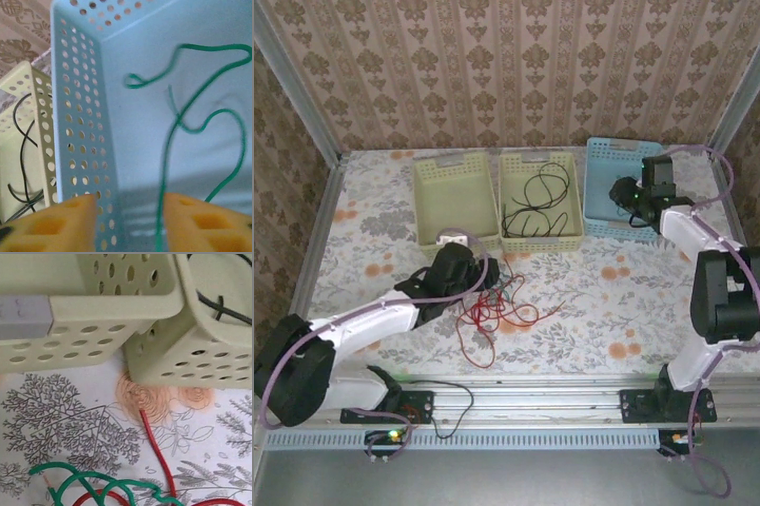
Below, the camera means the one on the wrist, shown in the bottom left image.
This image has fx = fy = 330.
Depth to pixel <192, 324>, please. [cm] 14.8 cm
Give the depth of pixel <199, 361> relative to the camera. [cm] 18.6 cm
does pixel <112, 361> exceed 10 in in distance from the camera no
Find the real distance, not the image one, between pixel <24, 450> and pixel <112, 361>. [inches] 3.2 in
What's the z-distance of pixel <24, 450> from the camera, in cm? 17.4 cm
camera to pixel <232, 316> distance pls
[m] 0.262 m
